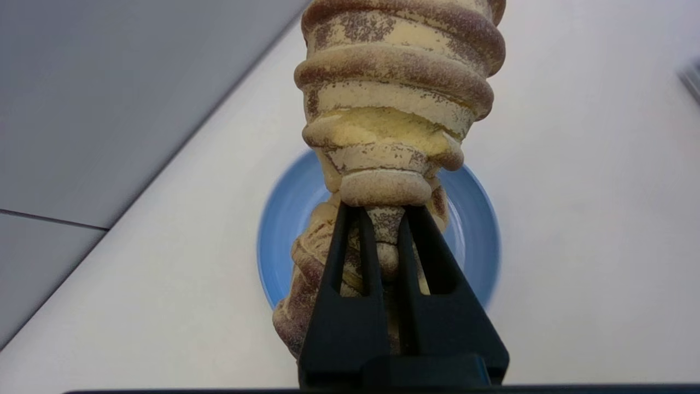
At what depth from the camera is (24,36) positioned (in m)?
0.19

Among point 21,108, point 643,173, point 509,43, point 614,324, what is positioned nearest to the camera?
point 21,108

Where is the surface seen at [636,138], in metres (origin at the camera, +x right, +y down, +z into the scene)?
(0.260, -0.059, 0.323)

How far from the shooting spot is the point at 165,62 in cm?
27.1

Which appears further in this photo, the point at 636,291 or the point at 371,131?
the point at 636,291

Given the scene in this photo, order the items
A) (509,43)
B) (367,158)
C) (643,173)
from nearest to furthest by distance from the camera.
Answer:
(367,158), (643,173), (509,43)

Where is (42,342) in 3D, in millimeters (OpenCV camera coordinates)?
(-278, 125, 311)

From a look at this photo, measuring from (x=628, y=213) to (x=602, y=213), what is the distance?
2.2cm

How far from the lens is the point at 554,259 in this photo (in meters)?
0.30

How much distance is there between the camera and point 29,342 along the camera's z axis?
31.1cm

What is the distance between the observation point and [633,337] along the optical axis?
0.29m

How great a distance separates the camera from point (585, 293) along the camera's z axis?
0.972 ft

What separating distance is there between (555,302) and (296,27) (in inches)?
14.21

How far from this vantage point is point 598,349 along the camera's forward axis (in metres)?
0.29

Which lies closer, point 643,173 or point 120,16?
point 120,16

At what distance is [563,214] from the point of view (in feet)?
1.02

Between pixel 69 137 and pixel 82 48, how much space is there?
0.07 metres

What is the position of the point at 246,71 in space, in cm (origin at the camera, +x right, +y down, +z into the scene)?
(-11.0, -13.2, 35.6)

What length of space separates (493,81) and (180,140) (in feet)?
1.01

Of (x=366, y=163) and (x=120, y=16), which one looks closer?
(x=366, y=163)

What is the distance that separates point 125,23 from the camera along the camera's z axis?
227mm

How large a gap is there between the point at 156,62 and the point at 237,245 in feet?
0.53

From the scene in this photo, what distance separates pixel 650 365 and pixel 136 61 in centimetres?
45.9
